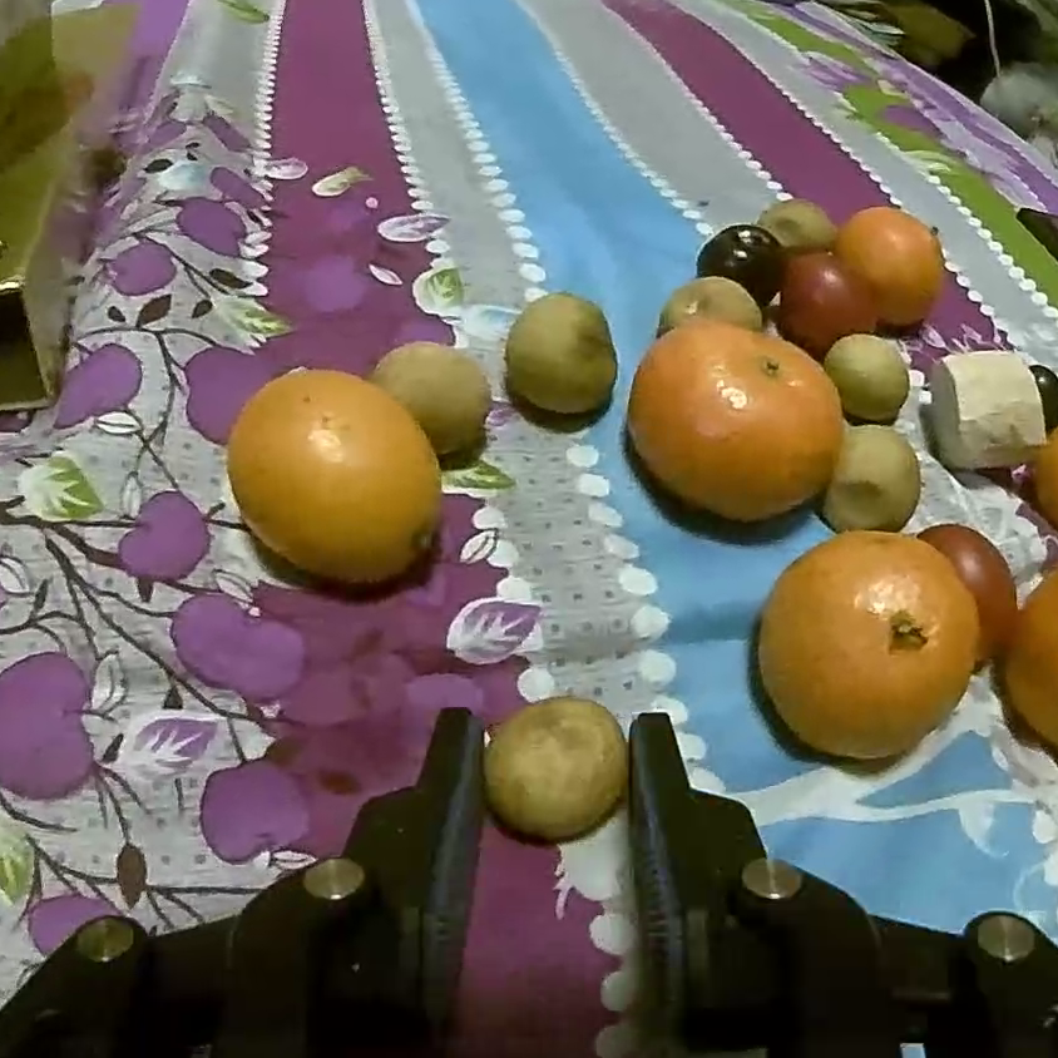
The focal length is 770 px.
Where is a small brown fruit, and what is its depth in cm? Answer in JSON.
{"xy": [555, 767], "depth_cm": 10.6}
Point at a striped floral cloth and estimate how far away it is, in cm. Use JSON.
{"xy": [67, 658], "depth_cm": 11.0}
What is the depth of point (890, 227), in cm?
21.5
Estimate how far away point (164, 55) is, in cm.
25.2
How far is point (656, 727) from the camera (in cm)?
11.3
